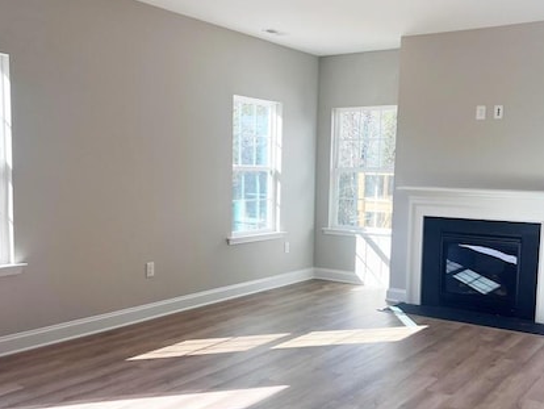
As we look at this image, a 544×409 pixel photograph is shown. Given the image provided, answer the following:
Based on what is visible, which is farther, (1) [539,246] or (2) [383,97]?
(2) [383,97]

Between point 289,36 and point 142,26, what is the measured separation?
1.66 m

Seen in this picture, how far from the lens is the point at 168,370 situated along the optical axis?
12.5 ft

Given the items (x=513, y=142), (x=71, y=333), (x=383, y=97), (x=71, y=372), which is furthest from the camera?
(x=383, y=97)

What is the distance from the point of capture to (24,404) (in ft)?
10.5

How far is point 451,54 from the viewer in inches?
222

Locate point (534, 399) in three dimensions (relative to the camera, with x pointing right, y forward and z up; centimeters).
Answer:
(151, 343, -112)

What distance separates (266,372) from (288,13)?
9.79 ft

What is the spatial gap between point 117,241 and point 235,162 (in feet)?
5.68

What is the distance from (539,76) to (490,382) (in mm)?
2809

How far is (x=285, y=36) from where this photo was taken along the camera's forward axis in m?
6.04

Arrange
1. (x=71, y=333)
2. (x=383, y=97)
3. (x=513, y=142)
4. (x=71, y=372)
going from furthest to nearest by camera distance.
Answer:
1. (x=383, y=97)
2. (x=513, y=142)
3. (x=71, y=333)
4. (x=71, y=372)

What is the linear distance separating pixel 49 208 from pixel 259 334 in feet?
5.97

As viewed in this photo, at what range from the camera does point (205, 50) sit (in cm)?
557

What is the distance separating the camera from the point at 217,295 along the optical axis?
5.83 metres

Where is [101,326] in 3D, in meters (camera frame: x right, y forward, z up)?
(-1.34, 4.69, -0.96)

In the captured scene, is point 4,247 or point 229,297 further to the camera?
point 229,297

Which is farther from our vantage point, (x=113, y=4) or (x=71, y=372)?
(x=113, y=4)

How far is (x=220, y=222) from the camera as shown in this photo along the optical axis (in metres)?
5.85

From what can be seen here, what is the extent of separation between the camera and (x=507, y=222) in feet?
17.2

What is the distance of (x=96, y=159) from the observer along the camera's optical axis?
459 cm

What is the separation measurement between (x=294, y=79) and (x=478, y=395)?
13.8 ft

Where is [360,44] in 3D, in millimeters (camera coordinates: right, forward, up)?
(911, 6342, 1641)
